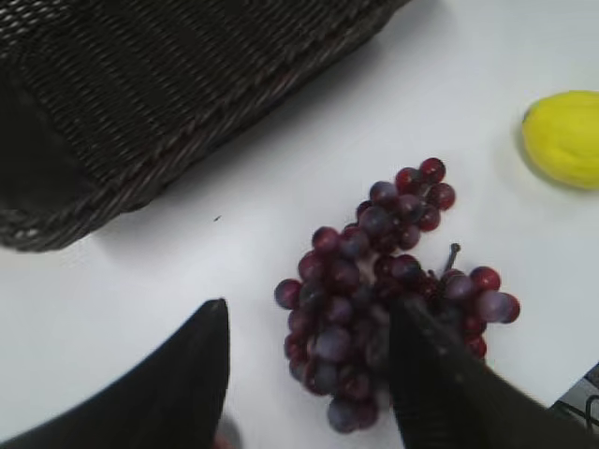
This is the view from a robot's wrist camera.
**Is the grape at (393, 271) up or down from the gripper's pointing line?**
Down

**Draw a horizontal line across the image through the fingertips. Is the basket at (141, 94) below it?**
No

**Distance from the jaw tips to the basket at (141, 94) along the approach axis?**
0.242 m

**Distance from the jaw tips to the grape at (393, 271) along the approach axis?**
0.152 m

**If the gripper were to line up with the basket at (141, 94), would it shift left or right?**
Left

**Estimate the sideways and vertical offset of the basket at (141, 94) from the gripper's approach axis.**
0.118 m left, 0.034 m up

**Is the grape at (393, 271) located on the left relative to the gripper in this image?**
No

